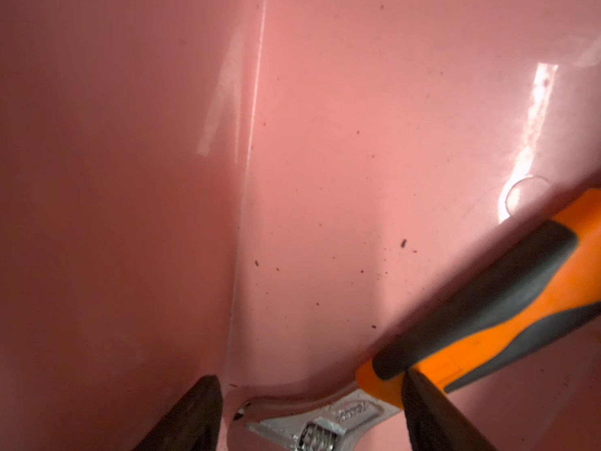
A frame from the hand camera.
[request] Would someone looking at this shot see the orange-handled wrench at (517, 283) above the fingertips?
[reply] Yes.
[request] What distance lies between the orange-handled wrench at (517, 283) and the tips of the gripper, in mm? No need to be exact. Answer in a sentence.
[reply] Right now, the orange-handled wrench at (517, 283) is 71 mm from the gripper tips.
